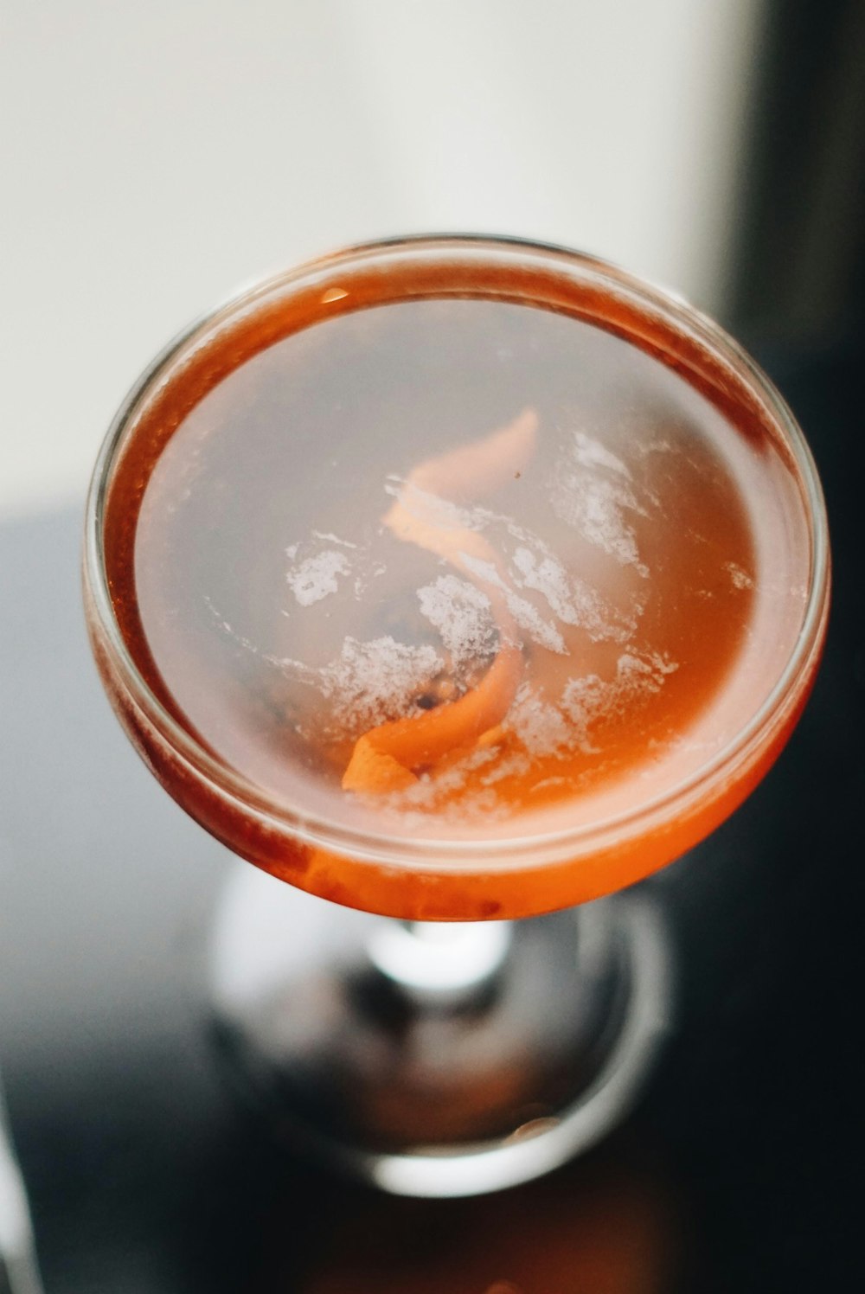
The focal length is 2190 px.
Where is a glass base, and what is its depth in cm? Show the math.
Position in the image: (437, 1030)
Endpoints: (215, 1019), (658, 1046)
Apparent size = sqrt((658 - 215)^2 + (1046 - 1019)^2) = 444 px
True size: about 7.1 cm
Distance from the camera = focal length * true size / apparent size = 2190 * 7.1 / 444 = 35.0 cm
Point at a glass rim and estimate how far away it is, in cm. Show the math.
Position in the image: (466, 844)
Endpoints: (104, 637), (823, 518)
Apparent size = sqrt((823 - 104)^2 + (637 - 518)^2) = 729 px
True size: about 8.9 cm
Distance from the camera = focal length * true size / apparent size = 2190 * 8.9 / 729 = 26.7 cm
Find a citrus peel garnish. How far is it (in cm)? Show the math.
Position in the image: (451, 544)
Endpoints: (406, 787), (526, 409)
Apparent size = sqrt((526 - 406)^2 + (787 - 409)^2) = 397 px
True size: about 5.1 cm
Distance from the camera = focal length * true size / apparent size = 2190 * 5.1 / 397 = 28.1 cm
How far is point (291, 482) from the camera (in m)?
0.29
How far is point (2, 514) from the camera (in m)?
0.38
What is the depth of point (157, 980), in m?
0.34
